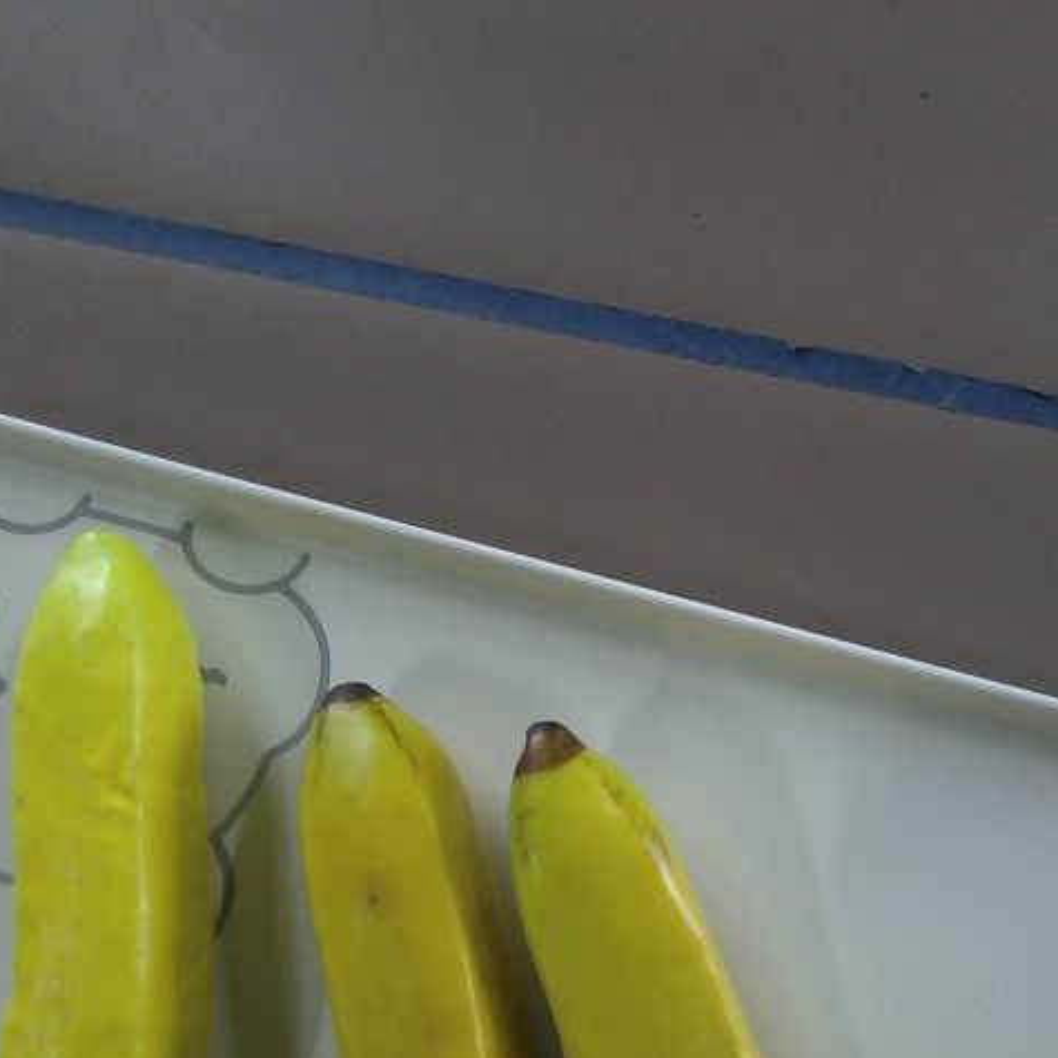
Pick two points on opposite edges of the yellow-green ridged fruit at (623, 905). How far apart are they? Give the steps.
True size ≈ 3.3 cm
Edges: (528, 943), (687, 880)
Size in pixels = sqrt((687 - 528)^2 + (943 - 880)^2) = 171 px
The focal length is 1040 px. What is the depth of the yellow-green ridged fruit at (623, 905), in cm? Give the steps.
Depth = focal length * true size / size in pixels = 1040 * 3.3 / 171 = 20.1 cm
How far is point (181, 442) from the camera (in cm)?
25.3
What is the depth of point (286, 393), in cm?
25.6
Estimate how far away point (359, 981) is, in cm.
19.6
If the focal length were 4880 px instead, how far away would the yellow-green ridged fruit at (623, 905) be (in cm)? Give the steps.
Depth = focal length * true size / size in pixels = 4880 * 3.3 / 171 = 94.2 cm
